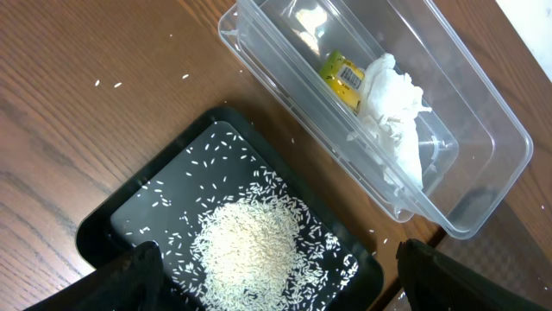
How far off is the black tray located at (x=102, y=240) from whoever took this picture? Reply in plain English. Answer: Close to 10.6 inches.
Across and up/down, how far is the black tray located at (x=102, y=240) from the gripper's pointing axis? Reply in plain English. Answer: The alignment correction needed for the black tray located at (x=102, y=240) in the gripper's frame is 6.7 inches to the left and 4.7 inches down.
